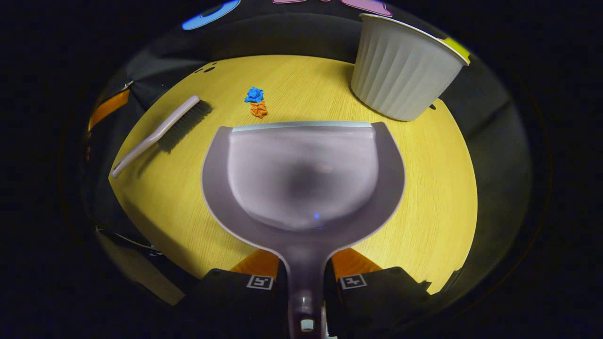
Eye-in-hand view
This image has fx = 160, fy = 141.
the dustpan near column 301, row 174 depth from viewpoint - 0.160 m.
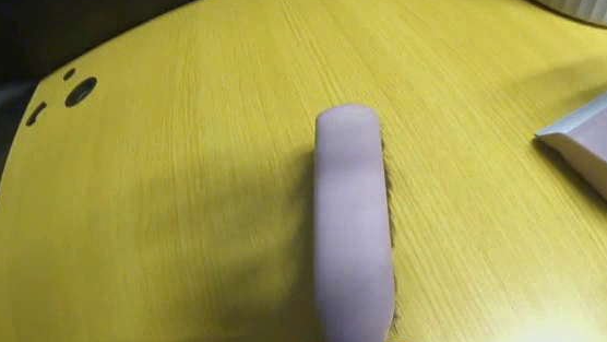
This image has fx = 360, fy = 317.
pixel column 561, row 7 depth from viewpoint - 0.279 m.
